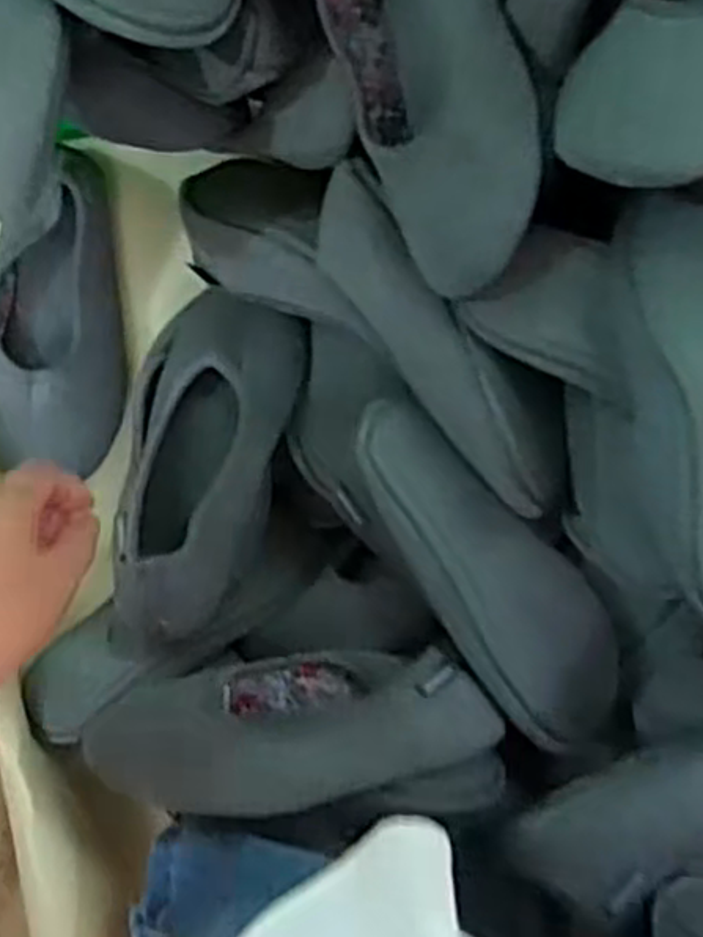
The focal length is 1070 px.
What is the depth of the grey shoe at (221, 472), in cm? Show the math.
Opposite edges: (246, 300), (155, 657)
Physical span across the view ≈ 23.4 cm
Apparent span = sqrt((246 - 155)^2 + (657 - 300)^2) = 368 px
Depth = focal length * physical span / apparent span = 1070 * 23.4 / 368 = 68.0 cm
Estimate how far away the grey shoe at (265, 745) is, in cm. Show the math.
Opposite edges: (81, 762), (496, 715)
Physical span across the view ≈ 24.3 cm
Apparent span = sqrt((496 - 81)^2 + (762 - 715)^2) = 418 px
Depth = focal length * physical span / apparent span = 1070 * 24.3 / 418 = 62.2 cm
